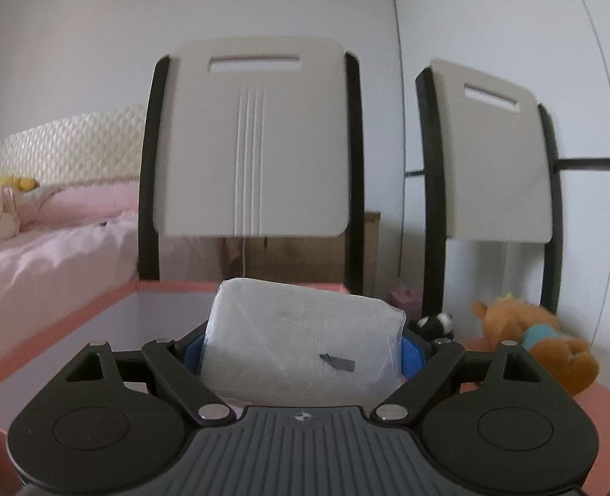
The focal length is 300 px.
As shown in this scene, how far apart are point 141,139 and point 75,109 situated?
0.549 metres

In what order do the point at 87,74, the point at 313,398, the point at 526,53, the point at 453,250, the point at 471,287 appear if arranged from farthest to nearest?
the point at 87,74 → the point at 453,250 → the point at 471,287 → the point at 526,53 → the point at 313,398

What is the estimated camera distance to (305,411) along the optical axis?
0.061 meters

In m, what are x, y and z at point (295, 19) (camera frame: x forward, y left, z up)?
(1.160, 0.045, 1.104)

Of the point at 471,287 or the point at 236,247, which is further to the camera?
the point at 236,247

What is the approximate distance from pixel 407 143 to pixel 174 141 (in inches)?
45.48

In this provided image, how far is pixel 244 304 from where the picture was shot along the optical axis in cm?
11.9

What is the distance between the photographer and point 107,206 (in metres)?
0.773

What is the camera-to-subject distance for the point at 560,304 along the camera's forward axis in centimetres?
47.0

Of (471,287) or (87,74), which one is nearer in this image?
(471,287)

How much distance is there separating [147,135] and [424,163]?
17.61 inches

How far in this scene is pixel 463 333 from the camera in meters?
0.869

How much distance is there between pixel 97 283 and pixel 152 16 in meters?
1.545

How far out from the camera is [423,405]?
0.061m

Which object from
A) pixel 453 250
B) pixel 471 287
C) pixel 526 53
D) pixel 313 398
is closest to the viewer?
pixel 313 398

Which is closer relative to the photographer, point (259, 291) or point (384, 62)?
point (259, 291)

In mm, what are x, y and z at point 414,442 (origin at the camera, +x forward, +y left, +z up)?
(48, -22, -39)

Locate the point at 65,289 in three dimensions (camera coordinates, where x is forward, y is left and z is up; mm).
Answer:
(248, 257, -43)

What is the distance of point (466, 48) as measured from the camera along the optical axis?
0.734 meters

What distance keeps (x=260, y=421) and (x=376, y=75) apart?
150.8 centimetres

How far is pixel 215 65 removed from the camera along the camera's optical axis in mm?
419

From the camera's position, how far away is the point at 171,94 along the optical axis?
1.322 ft

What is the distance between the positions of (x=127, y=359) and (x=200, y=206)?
14.29 inches
